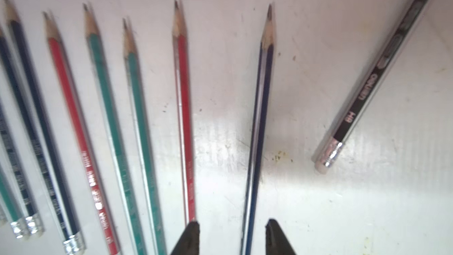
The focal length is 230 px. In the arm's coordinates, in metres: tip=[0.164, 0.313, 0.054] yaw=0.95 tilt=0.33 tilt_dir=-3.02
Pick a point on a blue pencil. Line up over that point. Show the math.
Blue pencil: pixel (258, 130)
Where the gripper would land: (253, 177)
Error right in the picture ≈ 0.002 m
Error up in the picture ≈ 0.028 m
Picture right, in the arm's axes = (cos(yaw), sin(yaw)) = (cos(0.95), sin(0.95)) = (0.582, 0.813)
Picture up, in the arm's axes = (-sin(yaw), cos(yaw)) = (-0.813, 0.582)
Move = error right * picture right + error up * picture up = 0.002 * (0.582, 0.813) + 0.028 * (-0.813, 0.582) = (-0.022, 0.018) m
Target = tip + move = (0.164, 0.313) + (-0.022, 0.018) = (0.142, 0.331) m
Length of the move = sqrt((-0.022)^2 + 0.018^2) = 0.028 m
Already lined up (within 0.02 m)? 0.028 >= 0.02, so no
